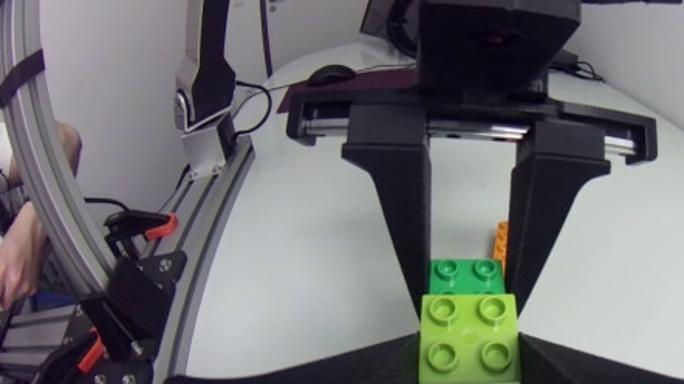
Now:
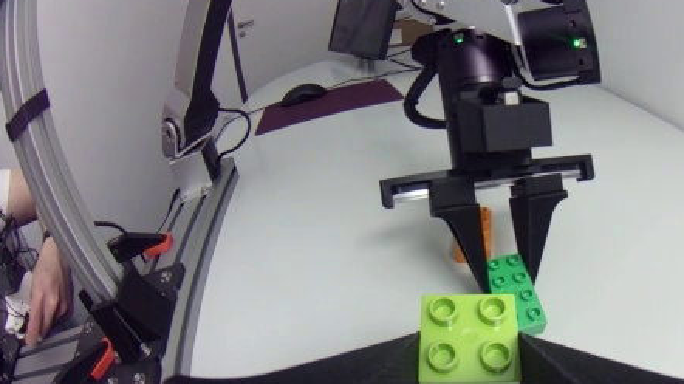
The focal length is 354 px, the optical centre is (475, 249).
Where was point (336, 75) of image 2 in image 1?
[366, 58]
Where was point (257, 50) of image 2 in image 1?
[286, 25]
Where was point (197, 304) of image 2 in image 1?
[197, 296]
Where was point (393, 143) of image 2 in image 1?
hidden
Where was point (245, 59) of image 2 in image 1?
[273, 35]
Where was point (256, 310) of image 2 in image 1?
[261, 311]
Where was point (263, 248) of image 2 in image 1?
[274, 240]
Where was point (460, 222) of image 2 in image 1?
moved
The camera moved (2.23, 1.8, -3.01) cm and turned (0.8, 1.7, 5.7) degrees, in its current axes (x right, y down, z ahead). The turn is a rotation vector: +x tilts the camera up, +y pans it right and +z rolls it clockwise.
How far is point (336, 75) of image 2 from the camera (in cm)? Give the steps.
In image 1: (366, 58)
Lens distortion: too large to triangulate
Depth by eye ≈ 100.6 cm
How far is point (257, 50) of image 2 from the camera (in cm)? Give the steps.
In image 1: (286, 25)
Lens distortion: too large to triangulate
Depth by eye ≈ 202.3 cm
